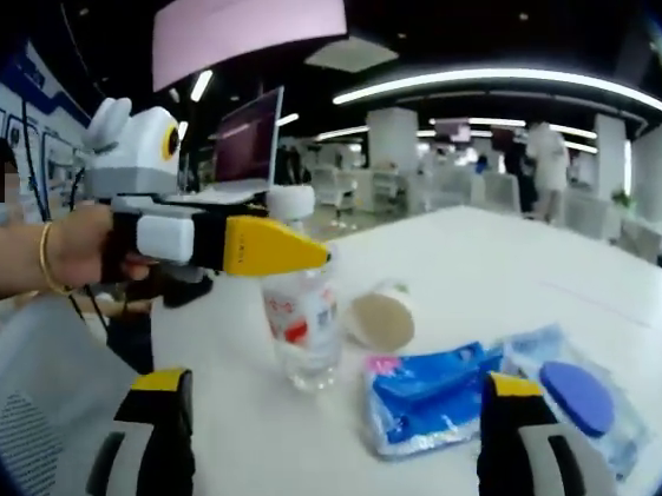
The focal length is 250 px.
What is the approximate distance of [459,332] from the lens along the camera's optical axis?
262mm

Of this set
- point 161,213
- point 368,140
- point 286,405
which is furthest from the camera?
point 368,140

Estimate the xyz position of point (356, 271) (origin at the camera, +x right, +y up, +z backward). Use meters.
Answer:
(0.047, -0.042, -0.447)

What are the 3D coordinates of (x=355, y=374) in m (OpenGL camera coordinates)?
(0.024, -0.124, -0.223)

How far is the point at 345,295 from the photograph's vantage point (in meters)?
0.372

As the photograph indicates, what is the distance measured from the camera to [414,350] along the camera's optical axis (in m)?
0.246

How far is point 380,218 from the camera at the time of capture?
3.538m

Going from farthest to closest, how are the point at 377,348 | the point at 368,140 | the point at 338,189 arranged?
the point at 368,140 → the point at 338,189 → the point at 377,348

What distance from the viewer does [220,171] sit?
69.6 cm

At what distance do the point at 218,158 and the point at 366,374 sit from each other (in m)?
0.744

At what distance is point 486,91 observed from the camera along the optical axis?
352.1cm

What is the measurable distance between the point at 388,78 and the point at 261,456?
4.822m

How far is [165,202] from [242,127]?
529mm

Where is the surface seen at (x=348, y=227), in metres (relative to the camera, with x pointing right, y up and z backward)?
(0.228, 0.259, -3.220)

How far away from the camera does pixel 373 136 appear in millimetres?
5087

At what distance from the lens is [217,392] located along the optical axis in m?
0.200

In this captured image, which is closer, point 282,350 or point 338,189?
point 282,350

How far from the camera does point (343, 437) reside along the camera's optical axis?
15.6cm

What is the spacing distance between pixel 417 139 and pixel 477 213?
4715 millimetres

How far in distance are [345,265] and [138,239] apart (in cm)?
39.3

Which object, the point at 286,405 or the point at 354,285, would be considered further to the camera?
the point at 354,285

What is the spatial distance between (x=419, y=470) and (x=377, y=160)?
548.0cm

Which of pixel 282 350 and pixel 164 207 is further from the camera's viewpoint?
pixel 282 350
